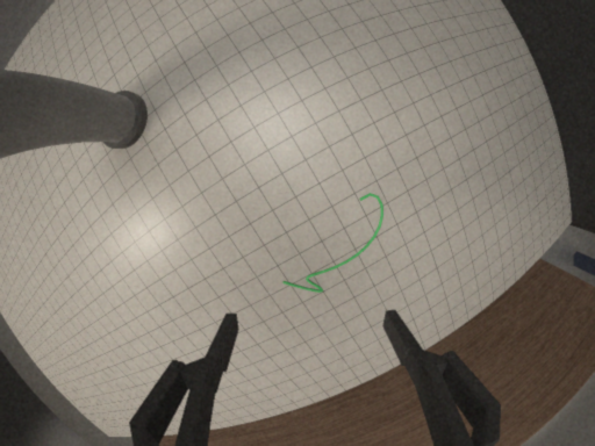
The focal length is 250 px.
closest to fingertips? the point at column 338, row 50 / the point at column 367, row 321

point at column 367, row 321

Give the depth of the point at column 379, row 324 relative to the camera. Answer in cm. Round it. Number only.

40

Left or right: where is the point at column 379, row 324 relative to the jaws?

right

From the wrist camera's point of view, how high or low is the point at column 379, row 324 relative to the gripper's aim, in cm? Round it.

down by 17

